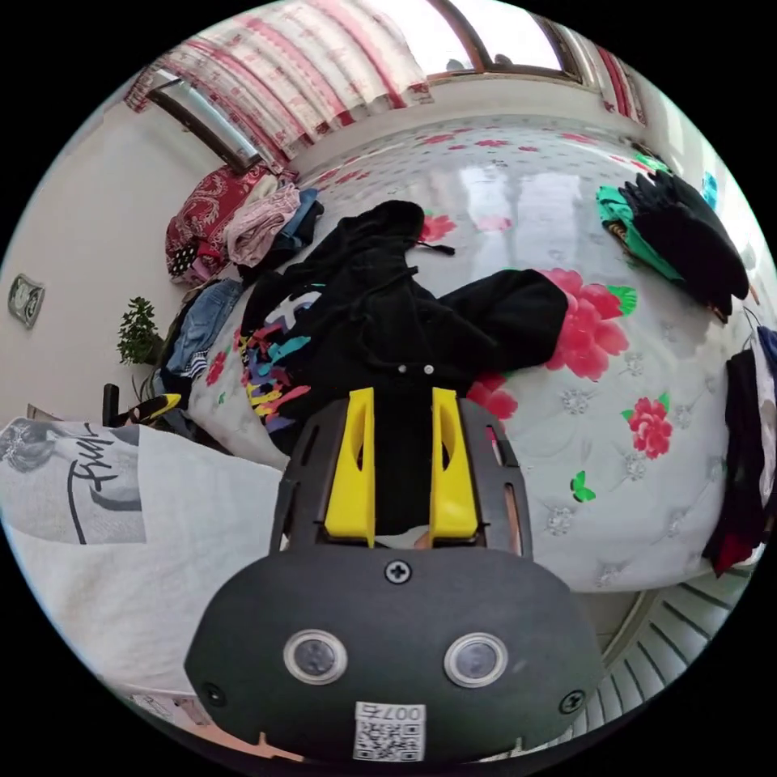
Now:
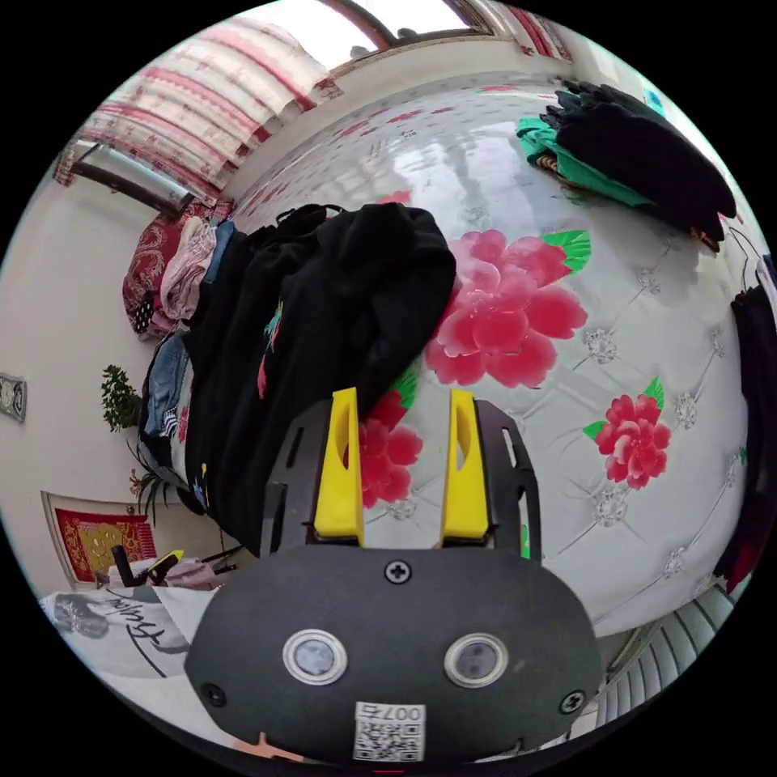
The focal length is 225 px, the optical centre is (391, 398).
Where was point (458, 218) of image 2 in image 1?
[549, 254]
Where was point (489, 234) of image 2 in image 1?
[571, 273]
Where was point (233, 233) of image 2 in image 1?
[315, 200]
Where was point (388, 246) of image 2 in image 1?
moved
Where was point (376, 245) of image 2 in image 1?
moved
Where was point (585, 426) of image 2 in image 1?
[622, 411]
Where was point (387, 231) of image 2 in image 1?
moved
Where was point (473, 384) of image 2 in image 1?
[557, 371]
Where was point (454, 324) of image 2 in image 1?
hidden
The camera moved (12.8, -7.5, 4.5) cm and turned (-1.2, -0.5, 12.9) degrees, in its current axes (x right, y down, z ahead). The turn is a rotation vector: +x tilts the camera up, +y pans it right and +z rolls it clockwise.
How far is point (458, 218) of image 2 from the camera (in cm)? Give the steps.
Match in image 1: (549, 254)
Lens distortion: too large to triangulate
Depth by eye ~ 24.1 cm
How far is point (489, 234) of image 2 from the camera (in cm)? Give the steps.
Match in image 1: (571, 273)
Lens distortion: too large to triangulate
Depth by eye ~ 21.5 cm
